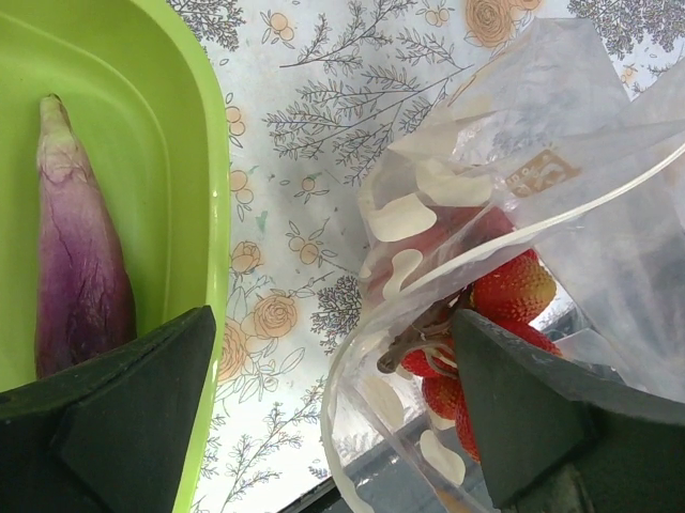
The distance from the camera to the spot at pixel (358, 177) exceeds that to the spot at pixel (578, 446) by 8.2 inches.
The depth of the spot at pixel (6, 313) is 8.6 inches.
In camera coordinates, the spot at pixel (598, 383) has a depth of 3.4 inches.
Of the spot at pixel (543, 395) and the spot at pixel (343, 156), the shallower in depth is the spot at pixel (543, 395).
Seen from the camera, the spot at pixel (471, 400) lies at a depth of 5.2 inches.
